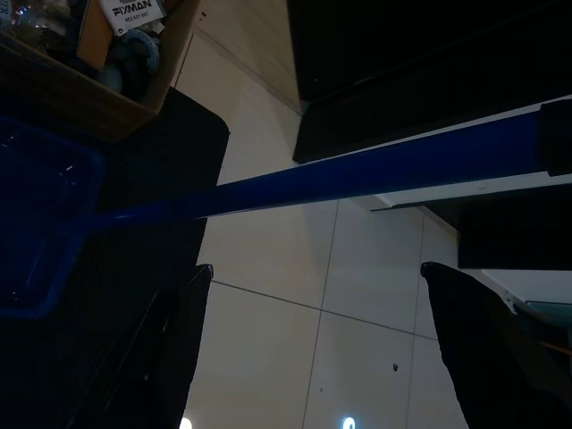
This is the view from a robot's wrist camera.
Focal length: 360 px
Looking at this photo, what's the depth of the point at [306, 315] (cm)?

88.3 cm

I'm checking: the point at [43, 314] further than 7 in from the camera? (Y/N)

Y

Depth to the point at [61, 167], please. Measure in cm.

52.7 cm

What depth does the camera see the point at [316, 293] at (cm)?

90.6 cm

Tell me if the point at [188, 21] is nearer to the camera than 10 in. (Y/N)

N

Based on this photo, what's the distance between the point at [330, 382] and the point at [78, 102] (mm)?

830 mm

